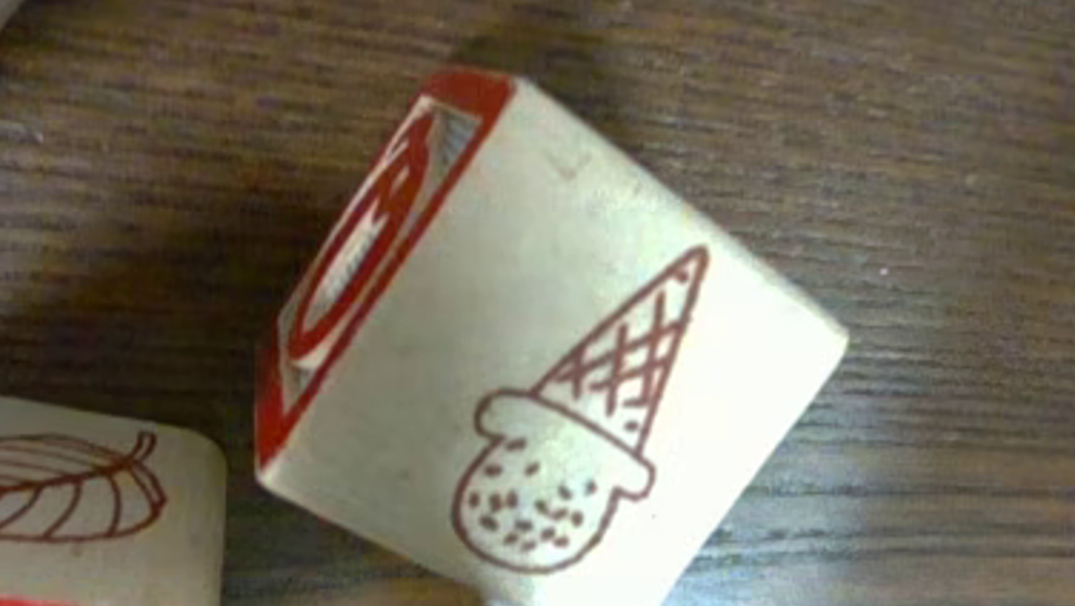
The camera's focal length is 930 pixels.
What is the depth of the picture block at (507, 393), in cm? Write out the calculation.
True size ≈ 2.9 cm
Edge pixels: (393, 548), (660, 187)
Apparent size = √((660 − 393)² + (548 − 187)²) = 449 px
Depth = focal length × true size / apparent size = 930 × 2.9 / 449 = 6.0 cm
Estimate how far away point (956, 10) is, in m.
0.091
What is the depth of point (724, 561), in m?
0.106
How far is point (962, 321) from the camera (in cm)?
10.4
